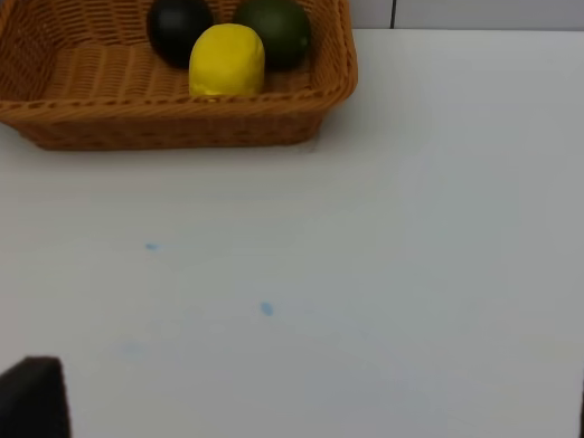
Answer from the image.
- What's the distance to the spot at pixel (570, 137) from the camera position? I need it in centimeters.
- Approx. 54.9 centimeters
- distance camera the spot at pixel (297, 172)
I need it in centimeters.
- Approx. 52.7 centimeters
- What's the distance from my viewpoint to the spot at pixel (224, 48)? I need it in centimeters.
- Approx. 52.1 centimeters
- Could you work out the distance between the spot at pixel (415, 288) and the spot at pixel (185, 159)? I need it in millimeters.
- Approx. 213 millimeters
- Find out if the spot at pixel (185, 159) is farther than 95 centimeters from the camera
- Nope
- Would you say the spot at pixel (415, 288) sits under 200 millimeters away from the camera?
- Nope
